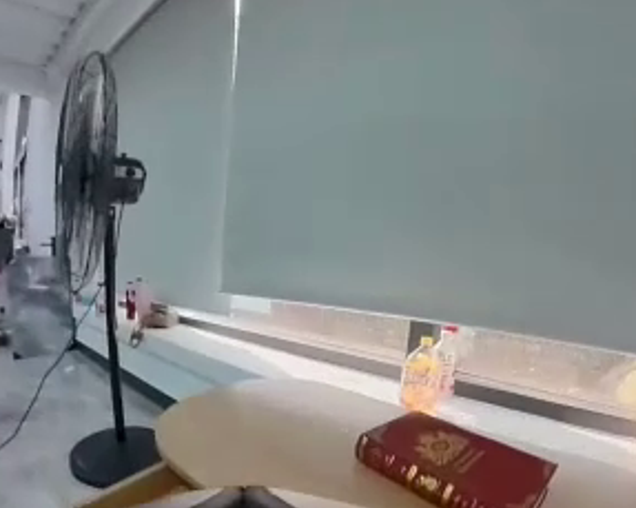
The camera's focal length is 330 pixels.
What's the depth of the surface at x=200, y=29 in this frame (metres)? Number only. 1.7
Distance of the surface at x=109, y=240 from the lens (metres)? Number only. 1.0
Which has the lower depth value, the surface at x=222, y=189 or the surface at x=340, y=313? surface at x=340, y=313
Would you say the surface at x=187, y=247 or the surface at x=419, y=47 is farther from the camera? surface at x=187, y=247
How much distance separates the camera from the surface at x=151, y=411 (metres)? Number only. 1.4
